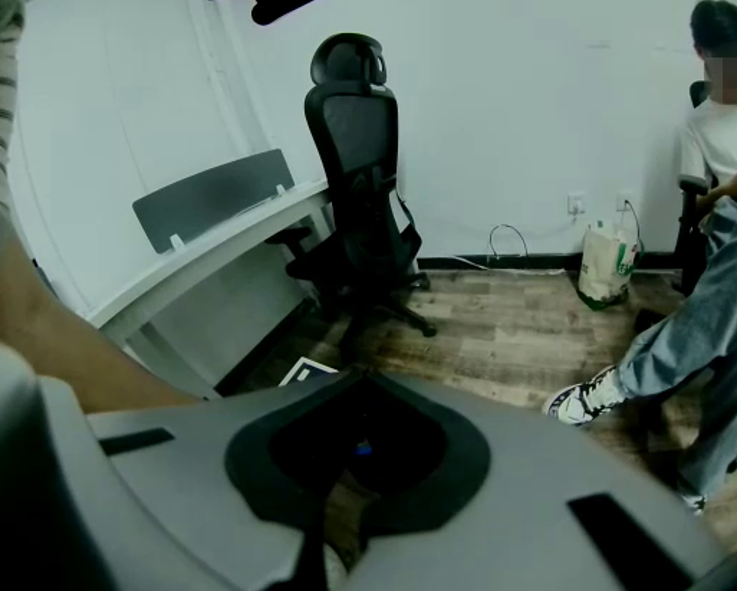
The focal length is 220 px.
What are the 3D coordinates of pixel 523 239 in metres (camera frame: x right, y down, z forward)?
(0.816, -0.274, 0.978)

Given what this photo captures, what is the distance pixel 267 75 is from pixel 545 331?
1.93 metres

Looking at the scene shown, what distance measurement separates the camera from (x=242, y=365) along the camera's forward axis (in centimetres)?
108.7

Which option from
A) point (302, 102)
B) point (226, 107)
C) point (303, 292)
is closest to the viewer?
point (226, 107)

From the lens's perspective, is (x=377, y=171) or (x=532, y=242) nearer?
(x=377, y=171)

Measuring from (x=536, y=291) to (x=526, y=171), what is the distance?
579 millimetres

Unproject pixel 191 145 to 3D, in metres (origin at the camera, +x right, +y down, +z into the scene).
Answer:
(-0.865, -0.693, 0.732)

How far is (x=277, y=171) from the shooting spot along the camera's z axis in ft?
3.36

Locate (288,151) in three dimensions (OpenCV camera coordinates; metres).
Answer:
(-0.493, -0.856, 1.104)

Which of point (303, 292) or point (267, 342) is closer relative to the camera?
point (267, 342)

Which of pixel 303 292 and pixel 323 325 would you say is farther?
pixel 303 292

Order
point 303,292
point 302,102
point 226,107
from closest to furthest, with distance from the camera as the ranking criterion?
point 226,107 → point 302,102 → point 303,292

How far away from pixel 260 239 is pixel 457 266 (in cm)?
112.6

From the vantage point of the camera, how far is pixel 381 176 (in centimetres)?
78.3

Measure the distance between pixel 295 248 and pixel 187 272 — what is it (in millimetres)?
467

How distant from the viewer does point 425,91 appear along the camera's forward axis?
724mm

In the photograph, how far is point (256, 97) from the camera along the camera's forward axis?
0.86 m

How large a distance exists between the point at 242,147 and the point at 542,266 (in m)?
1.72

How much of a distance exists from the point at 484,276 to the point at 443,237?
0.33 meters

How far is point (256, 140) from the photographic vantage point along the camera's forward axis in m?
0.98

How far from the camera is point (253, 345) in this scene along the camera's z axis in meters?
1.16

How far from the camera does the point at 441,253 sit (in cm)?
127.1

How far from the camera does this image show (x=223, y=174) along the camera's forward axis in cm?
79.9
